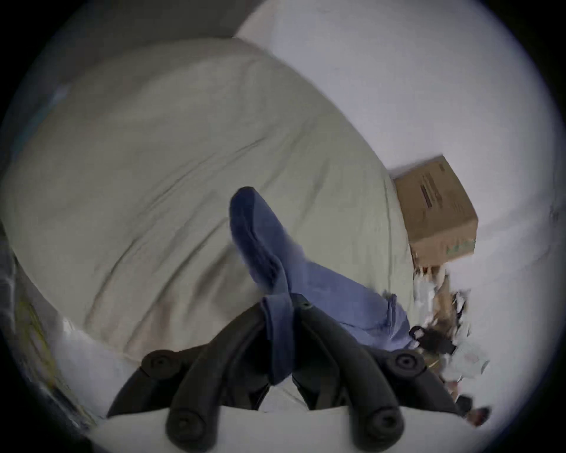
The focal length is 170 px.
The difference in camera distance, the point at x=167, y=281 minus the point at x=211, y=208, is -5.4 cm.
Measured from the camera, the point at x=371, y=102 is 72.5 cm away.
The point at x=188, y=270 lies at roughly 15.5 cm from the camera.
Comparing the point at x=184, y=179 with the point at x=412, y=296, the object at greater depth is the point at x=412, y=296.
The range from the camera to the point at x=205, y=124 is 21.9 cm.
